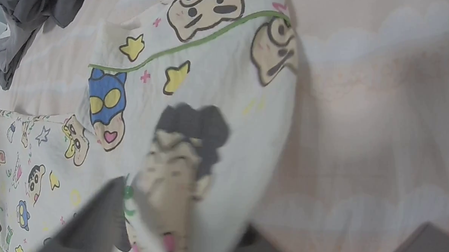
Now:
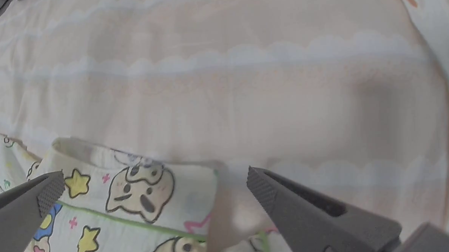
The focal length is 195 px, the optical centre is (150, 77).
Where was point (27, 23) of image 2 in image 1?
[50, 72]
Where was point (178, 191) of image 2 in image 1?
moved
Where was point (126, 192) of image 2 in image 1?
moved
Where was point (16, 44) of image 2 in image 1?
[40, 98]
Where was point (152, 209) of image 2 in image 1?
moved
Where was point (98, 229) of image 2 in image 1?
moved
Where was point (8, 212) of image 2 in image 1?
on the gripper
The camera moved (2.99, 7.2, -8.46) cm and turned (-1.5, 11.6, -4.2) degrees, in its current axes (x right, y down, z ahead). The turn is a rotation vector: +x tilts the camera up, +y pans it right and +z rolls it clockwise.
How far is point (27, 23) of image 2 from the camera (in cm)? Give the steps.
Same point in image 1: (50, 72)
Lens distortion: too large to triangulate
Depth by eye: about 31.9 cm
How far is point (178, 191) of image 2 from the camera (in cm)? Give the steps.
Same point in image 1: it moved, so can't triangulate
Depth by eye: about 9.4 cm
